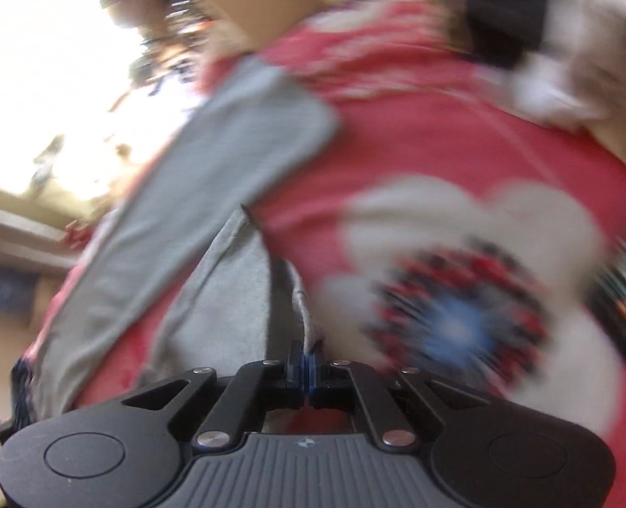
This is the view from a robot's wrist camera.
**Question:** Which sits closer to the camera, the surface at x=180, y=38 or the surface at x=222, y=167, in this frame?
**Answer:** the surface at x=222, y=167

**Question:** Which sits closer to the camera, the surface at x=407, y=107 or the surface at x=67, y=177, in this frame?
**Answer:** the surface at x=407, y=107

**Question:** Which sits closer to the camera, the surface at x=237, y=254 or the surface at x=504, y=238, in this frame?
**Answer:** the surface at x=504, y=238

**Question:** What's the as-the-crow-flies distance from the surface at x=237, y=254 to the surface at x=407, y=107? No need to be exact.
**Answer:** 0.19 m

